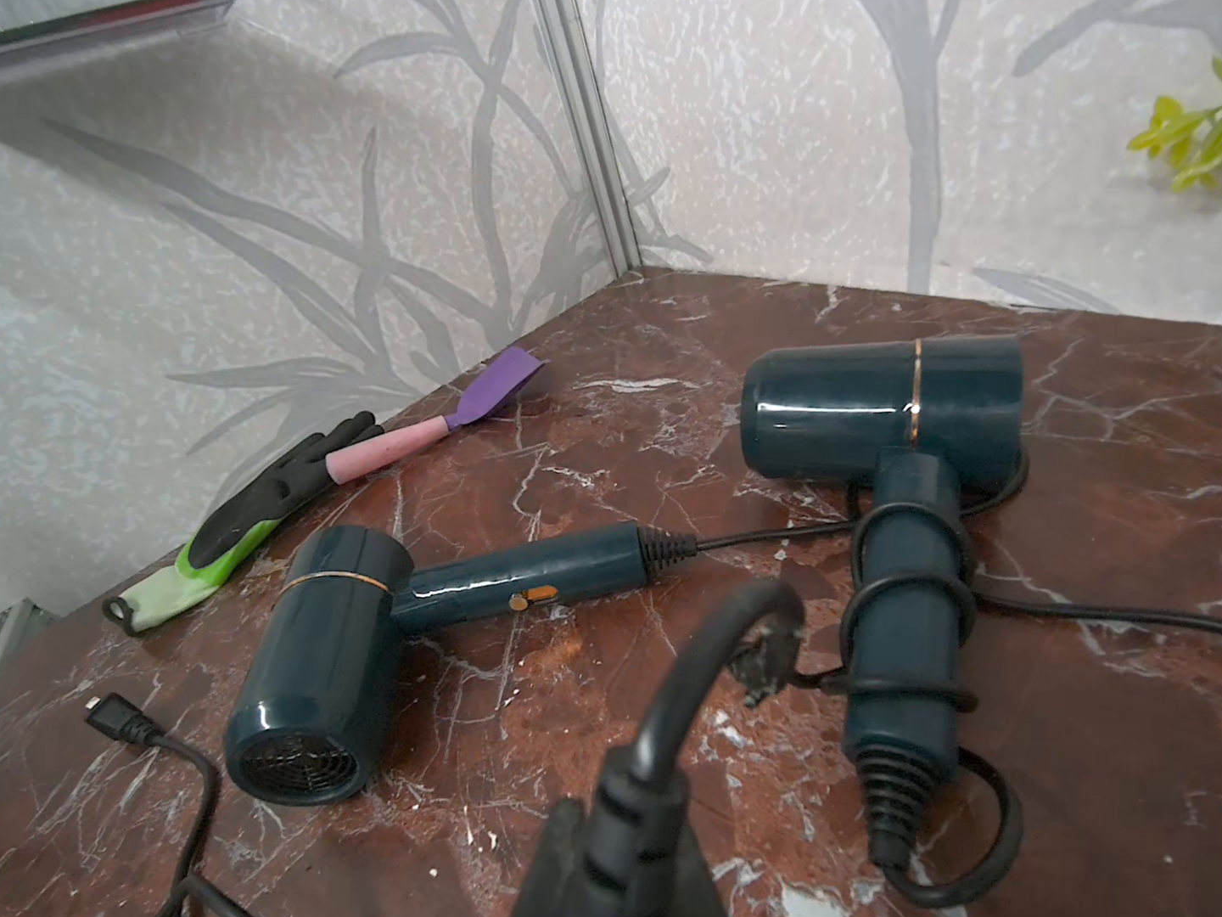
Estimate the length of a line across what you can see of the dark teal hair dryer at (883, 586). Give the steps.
Real size ~ 20.8 cm
Endpoints: (881, 343), (887, 875)
Apparent size = sqrt((887 - 881)**2 + (875 - 343)**2) = 532 px
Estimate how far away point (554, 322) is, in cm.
64.3
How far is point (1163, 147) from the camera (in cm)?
29.3
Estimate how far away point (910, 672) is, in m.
0.178
